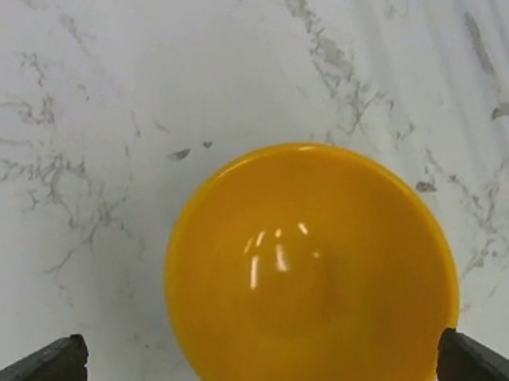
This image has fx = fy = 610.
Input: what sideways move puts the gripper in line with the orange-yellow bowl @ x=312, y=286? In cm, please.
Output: Estimate: 2.1 cm right.
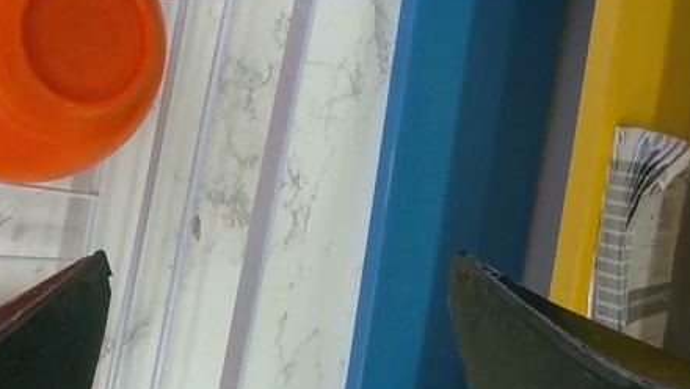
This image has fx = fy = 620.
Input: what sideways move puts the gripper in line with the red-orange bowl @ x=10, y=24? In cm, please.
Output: Estimate: 8.1 cm left.
